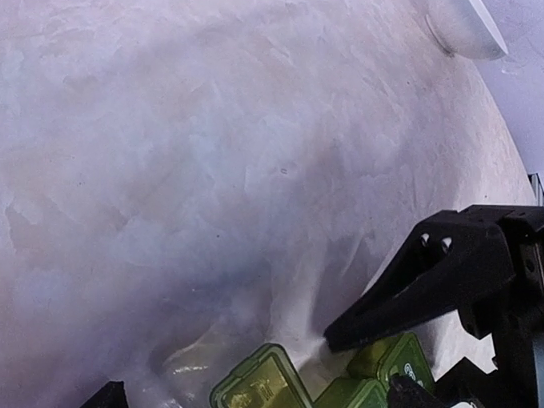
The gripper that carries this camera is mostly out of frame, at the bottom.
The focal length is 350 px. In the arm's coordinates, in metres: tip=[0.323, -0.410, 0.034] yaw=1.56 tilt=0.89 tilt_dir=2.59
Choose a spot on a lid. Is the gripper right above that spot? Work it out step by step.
Lid: at (263, 400)
Where the gripper would land: (255, 399)
Offset right in the image ~ 0.004 m
Offset up in the image ~ -0.001 m
Image right, in the arm's axes = (cos(yaw), sin(yaw)) = (cos(1.56), sin(1.56)) = (0.011, 1.000)
Image up, in the arm's axes = (-sin(yaw), cos(yaw)) = (-1.000, 0.011)
Move = offset right * image right + offset up * image up = 0.004 * (0.011, 1.000) + (-0.001) * (-1.000, 0.011) = (0.001, 0.004) m
Goal = tip + move = (0.323, -0.410) + (0.001, 0.004) = (0.324, -0.406) m
Distance to move = sqrt(0.001**2 + 0.004**2) = 0.004 m
Lined up (within 0.02 m)? 0.004 < 0.02, so yes
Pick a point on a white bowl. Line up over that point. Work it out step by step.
White bowl: at (460, 22)
Where the gripper would land: (255, 399)
Offset right in the image ~ 0.238 m
Offset up in the image ~ 0.292 m
Image right, in the arm's axes = (cos(yaw), sin(yaw)) = (cos(1.56), sin(1.56)) = (0.011, 1.000)
Image up, in the arm's axes = (-sin(yaw), cos(yaw)) = (-1.000, 0.011)
Move = offset right * image right + offset up * image up = 0.238 * (0.011, 1.000) + 0.292 * (-1.000, 0.011) = (-0.289, 0.241) m
Goal = tip + move = (0.323, -0.410) + (-0.289, 0.241) = (0.034, -0.169) m
Distance to move = sqrt((-0.289)**2 + 0.241**2) = 0.376 m
Lined up to begin with (within 0.02 m)? 0.376 >= 0.02, so no
